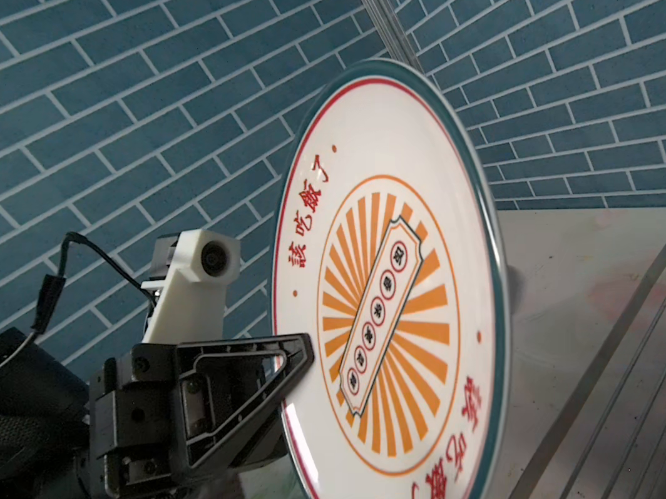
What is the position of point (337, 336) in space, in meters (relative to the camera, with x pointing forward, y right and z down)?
(0.211, 0.004, 0.039)

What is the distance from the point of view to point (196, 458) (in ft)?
0.794

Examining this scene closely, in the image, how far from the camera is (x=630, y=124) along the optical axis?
0.515 metres

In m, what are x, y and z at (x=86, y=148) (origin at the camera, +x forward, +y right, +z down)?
(0.704, -0.328, -0.134)

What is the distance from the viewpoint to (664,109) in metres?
0.465

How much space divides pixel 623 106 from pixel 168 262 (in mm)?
580

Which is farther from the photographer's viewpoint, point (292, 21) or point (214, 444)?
point (292, 21)

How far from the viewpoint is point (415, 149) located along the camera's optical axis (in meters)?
0.147

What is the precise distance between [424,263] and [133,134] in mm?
674

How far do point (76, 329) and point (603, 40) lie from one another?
822 millimetres

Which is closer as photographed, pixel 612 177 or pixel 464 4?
pixel 612 177

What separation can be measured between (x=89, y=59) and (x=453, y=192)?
28.27 inches

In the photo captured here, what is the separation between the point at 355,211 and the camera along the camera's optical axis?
19.4 centimetres

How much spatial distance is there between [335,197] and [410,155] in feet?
0.214

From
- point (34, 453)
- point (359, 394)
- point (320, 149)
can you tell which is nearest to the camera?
point (359, 394)

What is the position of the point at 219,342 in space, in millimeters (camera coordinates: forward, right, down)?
(260, -59, 49)

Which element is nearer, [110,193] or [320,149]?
[320,149]

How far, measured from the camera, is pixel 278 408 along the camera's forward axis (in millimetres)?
244

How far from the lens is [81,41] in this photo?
2.278 feet

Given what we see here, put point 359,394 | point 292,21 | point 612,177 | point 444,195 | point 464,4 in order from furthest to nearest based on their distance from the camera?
point 292,21
point 464,4
point 612,177
point 359,394
point 444,195

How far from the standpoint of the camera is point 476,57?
0.699 metres

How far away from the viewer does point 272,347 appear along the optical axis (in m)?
0.246

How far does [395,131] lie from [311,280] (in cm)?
10.1
